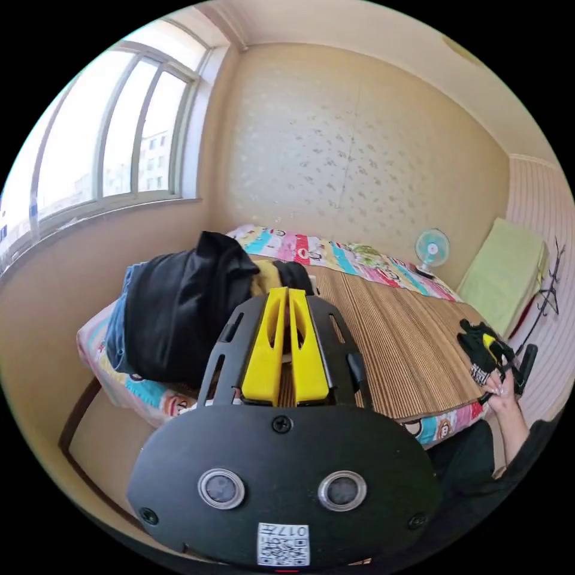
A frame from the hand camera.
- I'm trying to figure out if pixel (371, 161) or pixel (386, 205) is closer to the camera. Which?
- pixel (371, 161)
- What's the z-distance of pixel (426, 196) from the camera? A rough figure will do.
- around 1.3 meters
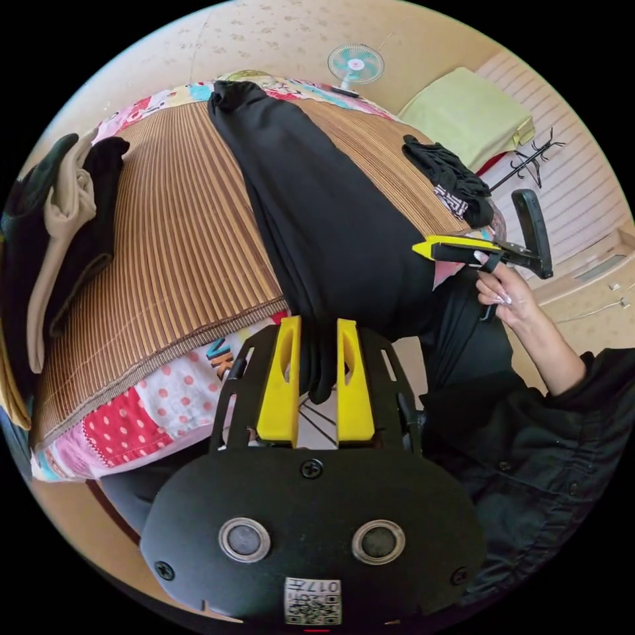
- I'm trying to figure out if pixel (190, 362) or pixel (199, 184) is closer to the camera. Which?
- pixel (190, 362)
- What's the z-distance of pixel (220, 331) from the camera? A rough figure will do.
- around 0.2 meters
